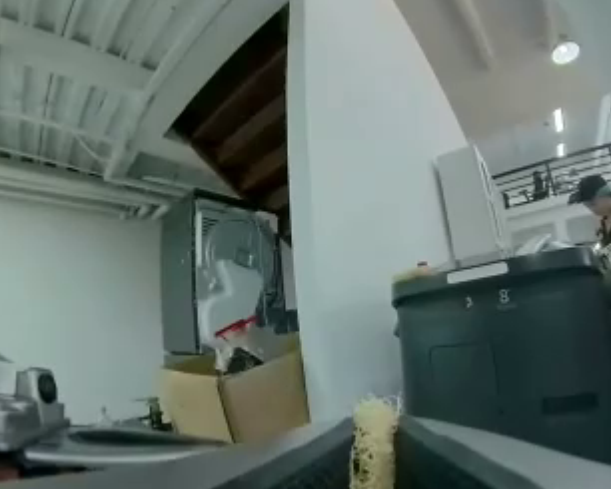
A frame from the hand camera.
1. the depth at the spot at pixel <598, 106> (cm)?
325.7 centimeters
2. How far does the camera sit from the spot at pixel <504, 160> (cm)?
476.0 centimeters
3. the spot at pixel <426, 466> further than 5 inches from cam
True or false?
false
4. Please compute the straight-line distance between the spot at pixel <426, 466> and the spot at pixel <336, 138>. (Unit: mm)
1084 millimeters
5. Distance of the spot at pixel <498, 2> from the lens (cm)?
290.6 centimeters
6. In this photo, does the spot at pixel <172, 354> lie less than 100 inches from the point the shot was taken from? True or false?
true
